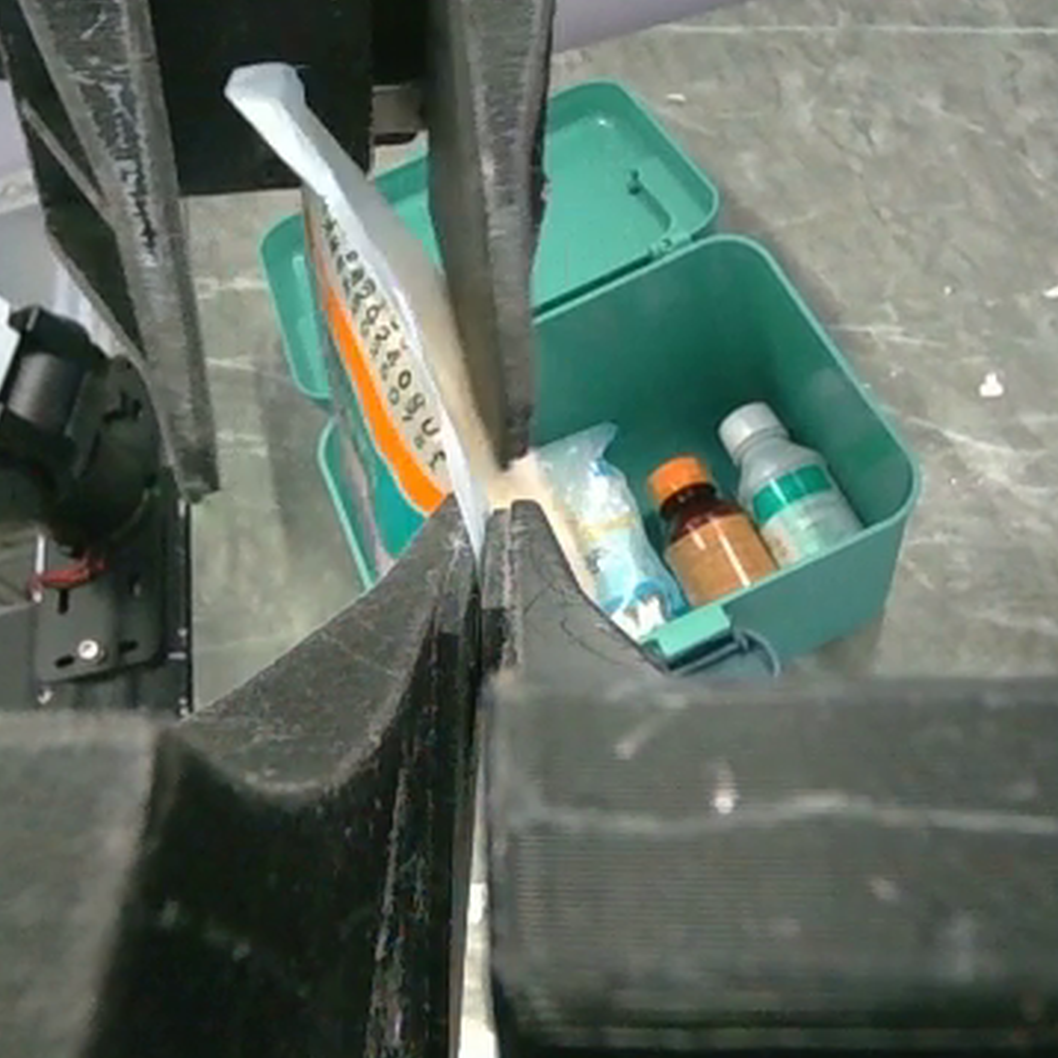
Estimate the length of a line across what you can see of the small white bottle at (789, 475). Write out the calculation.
Actual size ≈ 4.3 cm
Edges: (742, 505), (820, 457)
Size in the image = √((820 - 742)² + (505 - 457)²) = 92 px
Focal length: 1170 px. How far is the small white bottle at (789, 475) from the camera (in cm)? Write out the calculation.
Depth = focal length × actual size / size in the image = 1170 × 4.3 / 92 = 54.7 cm
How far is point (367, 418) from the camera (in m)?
0.168
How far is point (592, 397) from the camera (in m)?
0.578
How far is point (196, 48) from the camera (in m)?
0.194
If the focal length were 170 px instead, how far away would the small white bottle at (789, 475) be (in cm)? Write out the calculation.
Depth = focal length × actual size / size in the image = 170 × 4.3 / 92 = 7.9 cm
